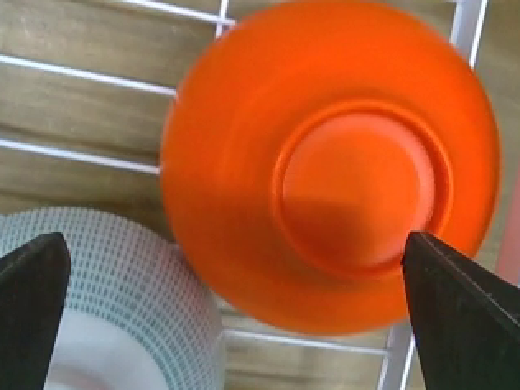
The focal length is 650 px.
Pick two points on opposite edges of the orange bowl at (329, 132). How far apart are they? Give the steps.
Real span ≈ 10.2 cm
Opposite edges: (202, 279), (451, 48)
Span in the image = √((451 - 202)² + (279 - 48)²) = 340 px
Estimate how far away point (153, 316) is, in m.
0.193
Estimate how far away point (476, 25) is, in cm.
21.7
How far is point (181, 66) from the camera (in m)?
0.259
